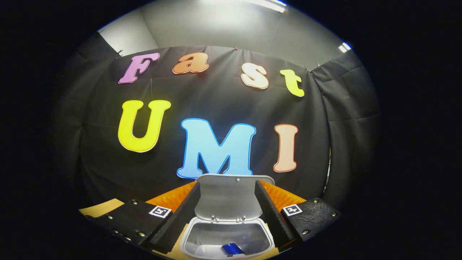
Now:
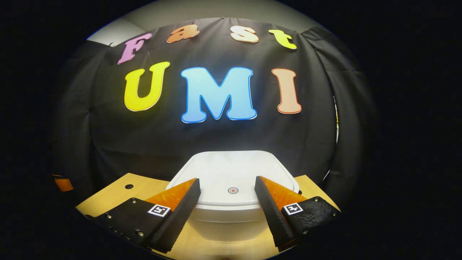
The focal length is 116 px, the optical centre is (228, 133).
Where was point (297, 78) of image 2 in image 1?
[298, 134]
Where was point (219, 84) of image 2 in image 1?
[220, 143]
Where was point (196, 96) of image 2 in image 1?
[195, 152]
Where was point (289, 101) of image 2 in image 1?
[286, 160]
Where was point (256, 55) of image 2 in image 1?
[263, 106]
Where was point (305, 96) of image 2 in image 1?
[302, 153]
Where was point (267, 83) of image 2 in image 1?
[268, 142]
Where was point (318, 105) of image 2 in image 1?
[313, 160]
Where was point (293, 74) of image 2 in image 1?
[296, 130]
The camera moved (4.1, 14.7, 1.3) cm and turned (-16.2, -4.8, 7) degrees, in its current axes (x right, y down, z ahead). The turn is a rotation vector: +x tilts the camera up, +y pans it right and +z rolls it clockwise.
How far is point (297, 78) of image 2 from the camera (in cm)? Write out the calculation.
In image 1: (298, 134)
Lens distortion: too large to triangulate
Depth by eye ≈ 47.2 cm
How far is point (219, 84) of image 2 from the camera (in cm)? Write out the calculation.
In image 1: (220, 143)
Lens distortion: too large to triangulate
Depth by eye ≈ 46.3 cm
